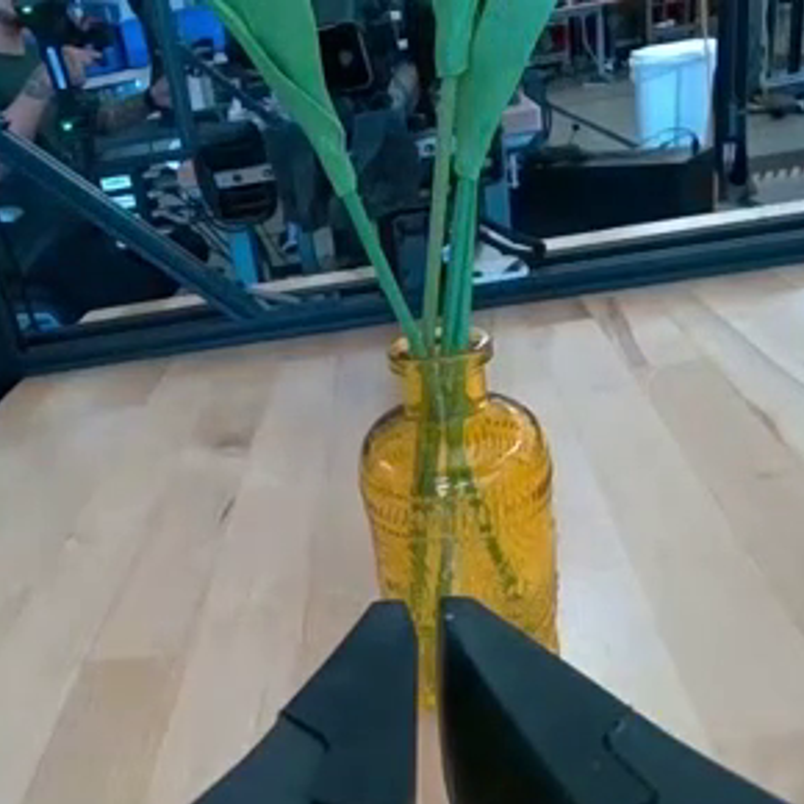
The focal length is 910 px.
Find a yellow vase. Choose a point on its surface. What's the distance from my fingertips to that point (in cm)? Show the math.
Where the fingertips would meet: pixel (408, 648), depth: about 10.9 cm
Yellow vase: pixel (456, 458), depth: about 28.8 cm
Forward = object depth - fingertip depth = 28.8 - 10.9 = 17.9 cm
Right of the fingertips: about 3.3 cm
Down from the fingertips: about -3.0 cm
Total distance = sqrt(forward^2 + right^2 + down^2) = sqrt(17.9^2 + 3.3^2 + (-3.0)^2) = 18.4 cm
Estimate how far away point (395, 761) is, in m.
0.068
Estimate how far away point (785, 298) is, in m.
0.647
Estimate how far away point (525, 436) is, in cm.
29.9
